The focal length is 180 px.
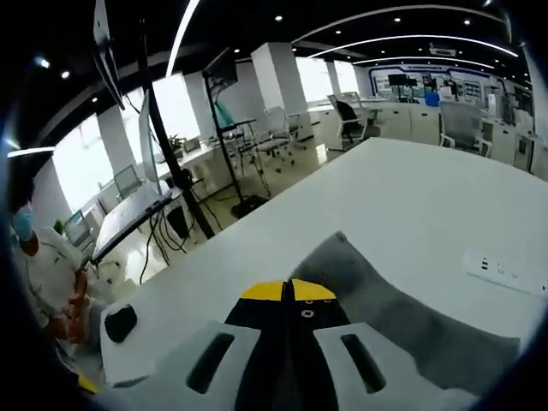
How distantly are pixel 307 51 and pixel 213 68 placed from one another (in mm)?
4597

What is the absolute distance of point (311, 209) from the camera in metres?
0.387

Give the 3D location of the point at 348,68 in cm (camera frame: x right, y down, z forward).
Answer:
(247.8, -498.9, 523.6)

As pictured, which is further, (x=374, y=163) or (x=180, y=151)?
(x=180, y=151)

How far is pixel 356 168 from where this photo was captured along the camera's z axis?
0.509 meters

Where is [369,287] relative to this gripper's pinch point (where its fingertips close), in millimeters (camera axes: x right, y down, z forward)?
(100, 57, 69)

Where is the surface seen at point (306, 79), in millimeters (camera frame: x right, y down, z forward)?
(693, -3596, 4500)

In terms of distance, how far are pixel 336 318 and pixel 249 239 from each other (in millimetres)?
297

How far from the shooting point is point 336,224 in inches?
12.75

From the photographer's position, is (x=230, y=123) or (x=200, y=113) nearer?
(x=230, y=123)

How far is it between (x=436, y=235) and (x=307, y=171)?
2282 mm

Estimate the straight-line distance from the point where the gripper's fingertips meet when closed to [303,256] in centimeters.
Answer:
15.6

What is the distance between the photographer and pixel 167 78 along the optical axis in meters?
2.910

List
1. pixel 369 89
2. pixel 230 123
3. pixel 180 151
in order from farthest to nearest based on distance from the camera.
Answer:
pixel 369 89
pixel 180 151
pixel 230 123

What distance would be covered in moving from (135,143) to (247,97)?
2975 millimetres

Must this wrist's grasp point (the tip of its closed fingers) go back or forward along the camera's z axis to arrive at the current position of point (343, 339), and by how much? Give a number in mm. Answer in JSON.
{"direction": "back", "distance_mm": 75}

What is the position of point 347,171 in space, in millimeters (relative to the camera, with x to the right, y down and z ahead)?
(185, -83, 502)

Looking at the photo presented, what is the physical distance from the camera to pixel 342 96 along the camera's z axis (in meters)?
2.066

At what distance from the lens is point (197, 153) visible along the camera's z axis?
187.3 cm

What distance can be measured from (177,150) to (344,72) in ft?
20.382

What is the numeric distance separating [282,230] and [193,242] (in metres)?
1.605

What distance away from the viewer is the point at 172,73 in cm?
295.5

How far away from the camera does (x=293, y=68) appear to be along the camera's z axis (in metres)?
3.485

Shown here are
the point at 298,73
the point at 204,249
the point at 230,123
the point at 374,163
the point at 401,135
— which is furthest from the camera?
the point at 298,73

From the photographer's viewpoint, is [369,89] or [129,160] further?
[369,89]

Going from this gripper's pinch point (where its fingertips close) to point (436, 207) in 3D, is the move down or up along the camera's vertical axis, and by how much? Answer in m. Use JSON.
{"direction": "up", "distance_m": 0.040}

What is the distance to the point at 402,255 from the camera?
22.0 cm
